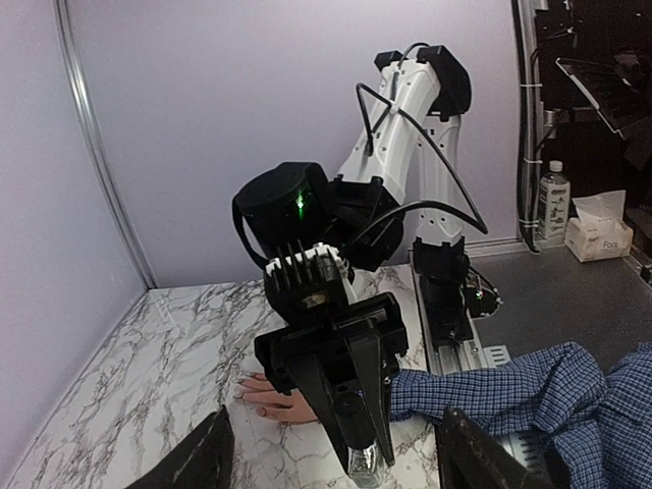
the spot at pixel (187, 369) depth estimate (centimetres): 57.0
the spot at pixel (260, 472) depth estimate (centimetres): 37.6
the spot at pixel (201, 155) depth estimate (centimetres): 73.2
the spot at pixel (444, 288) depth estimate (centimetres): 55.9
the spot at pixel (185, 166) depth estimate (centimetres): 74.8
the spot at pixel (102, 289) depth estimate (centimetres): 72.9
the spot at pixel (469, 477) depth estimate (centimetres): 6.9
